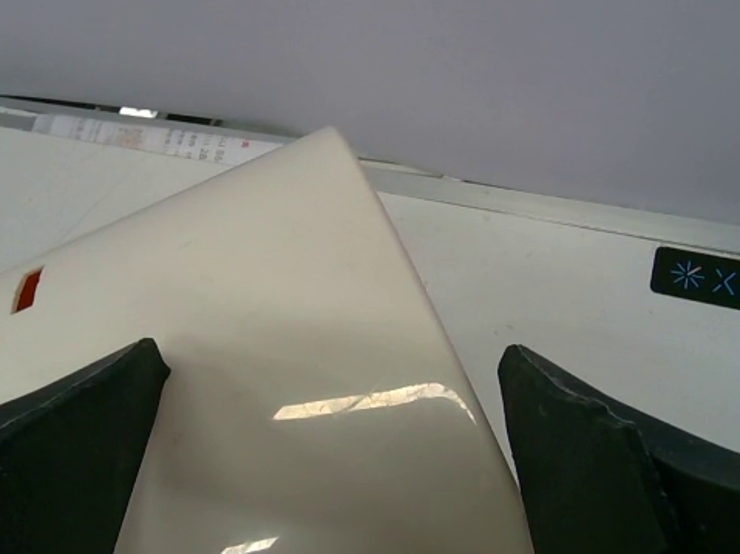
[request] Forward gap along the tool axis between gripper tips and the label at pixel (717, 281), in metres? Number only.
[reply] 0.165
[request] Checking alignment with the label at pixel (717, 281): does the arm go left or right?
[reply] right
